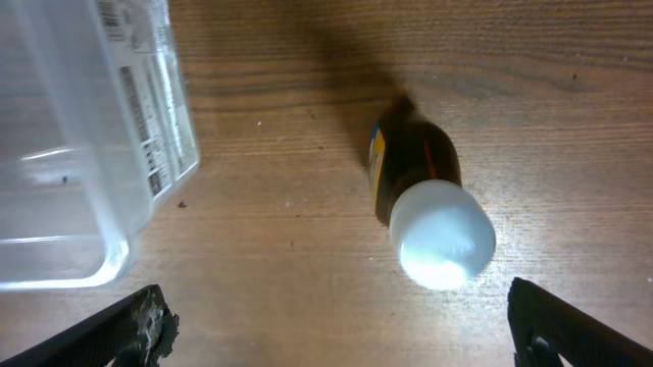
### Is the container at (102, 133) on the gripper's right or left side?
left

### So is the brown bottle at (418, 178) left of the fingers, or right of them?
right

### In the direction the gripper is pointing, how far off is the container at (102, 133), in centimeters?
approx. 4.3 centimetres

### What distance separates the brown bottle at (418, 178) from the camera, in centimeters?
approx. 11.8 centimetres

